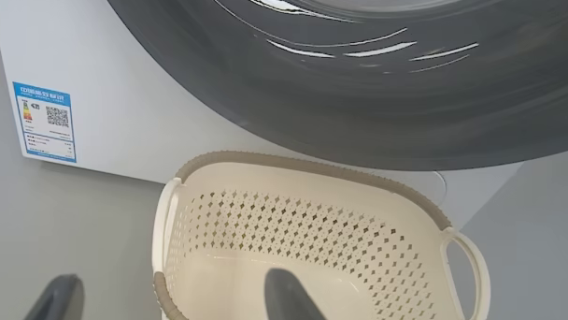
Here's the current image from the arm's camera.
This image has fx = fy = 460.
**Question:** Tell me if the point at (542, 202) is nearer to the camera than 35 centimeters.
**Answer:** no

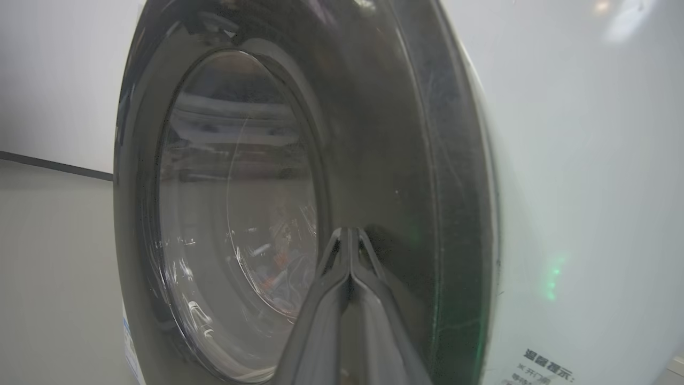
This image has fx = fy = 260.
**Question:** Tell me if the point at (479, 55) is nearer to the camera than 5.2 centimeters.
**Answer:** no

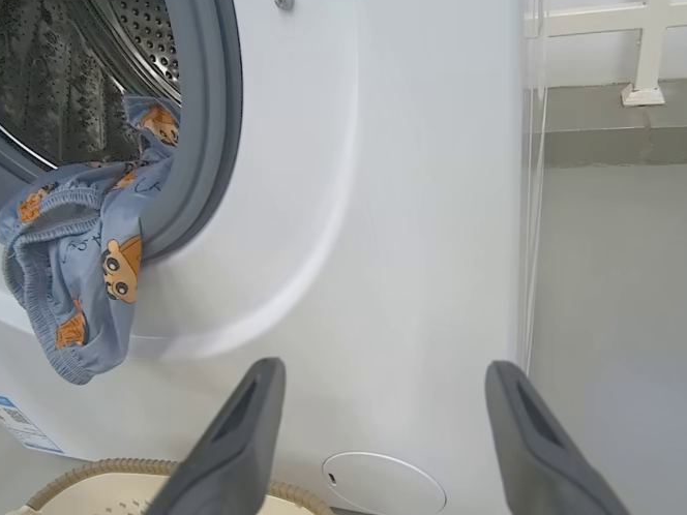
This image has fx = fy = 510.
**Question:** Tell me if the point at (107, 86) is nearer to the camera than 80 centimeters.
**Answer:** yes

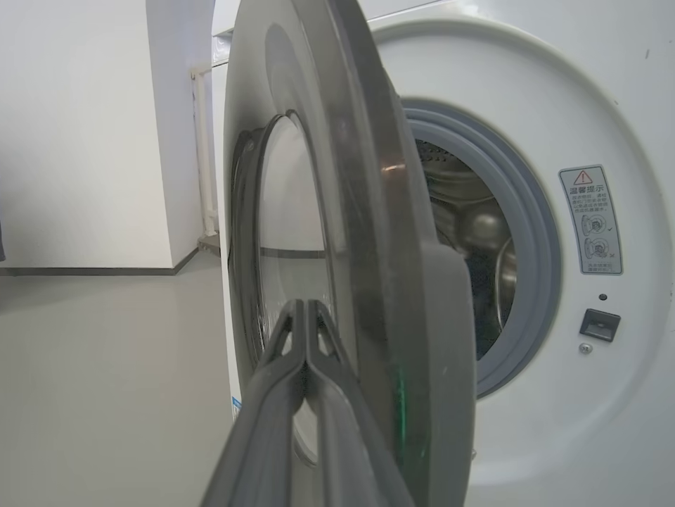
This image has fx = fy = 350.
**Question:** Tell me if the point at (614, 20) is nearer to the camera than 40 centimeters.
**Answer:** yes

